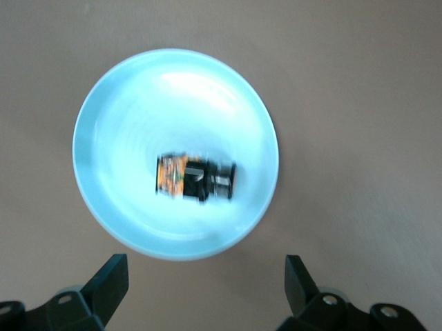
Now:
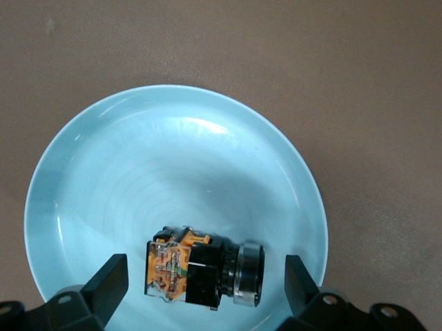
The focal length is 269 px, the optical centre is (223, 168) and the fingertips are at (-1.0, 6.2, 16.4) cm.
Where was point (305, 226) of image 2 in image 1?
[265, 151]
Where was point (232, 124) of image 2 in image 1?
[223, 83]
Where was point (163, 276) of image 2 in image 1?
[168, 180]
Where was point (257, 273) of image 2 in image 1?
[229, 178]
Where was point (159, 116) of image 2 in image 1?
[166, 74]
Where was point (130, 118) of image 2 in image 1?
[145, 75]
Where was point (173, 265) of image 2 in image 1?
[175, 172]
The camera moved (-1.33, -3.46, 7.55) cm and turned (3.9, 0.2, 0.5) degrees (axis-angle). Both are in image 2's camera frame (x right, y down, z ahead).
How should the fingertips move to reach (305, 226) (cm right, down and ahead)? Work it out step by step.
In image 1: (265, 151)
Lens distortion: small
With the camera's turn undone = (265, 151) rotated by (-3.9, -0.2, -0.5) degrees = (264, 169)
Shift in y = 169 - 226 = -57 px
Pixels from centre = 169 - 168 = 1 px
Depth = (focal length · move down - pixels from centre · move ahead) / shift = (269 · (-3.46) - 1 · 7.55) / (-57) = (-930.74 - 7.55) / (-57) = -938.29 / (-57) = 16.5 cm
Right of the camera = (x - centre x) · depth / focal length = (305 - 223) · 16.5 / 269 = 5.0 cm
Down from the camera = (y - centre y) · depth / focal length = (226 - 168) · 16.5 / 269 = 3.6 cm
Offset = (right, down, depth) - fingertips = (5.0, 3.6, 16.5) - (-1.0, 6.2, 16.4) = (6.0, -2.6, 0.1) cm
Between the fingers? no
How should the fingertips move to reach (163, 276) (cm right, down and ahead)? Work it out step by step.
In image 1: (168, 180)
Lens distortion: small
With the camera's turn undone = (168, 180) rotated by (-3.9, -0.2, -0.5) degrees = (167, 199)
Shift in y = 199 - 276 = -77 px
Pixels from centre = 199 - 168 = 31 px
Depth = (focal length · move down - pixels from centre · move ahead) / shift = (269 · (-3.46) - 31 · 7.55) / (-77) = (-930.74 - 234.05) / (-77) = -1164.79 / (-77) = 15.1 cm
Right of the camera = (x - centre x) · depth / focal length = (163 - 223) · 15.1 / 269 = -3.4 cm
Down from the camera = (y - centre y) · depth / focal length = (276 - 168) · 15.1 / 269 = 6.1 cm
Offset = (right, down, depth) - fingertips = (-3.4, 6.1, 15.1) - (-1.0, 6.2, 16.4) = (-2.4, -0.1, -1.3) cm
Between the fingers? maybe
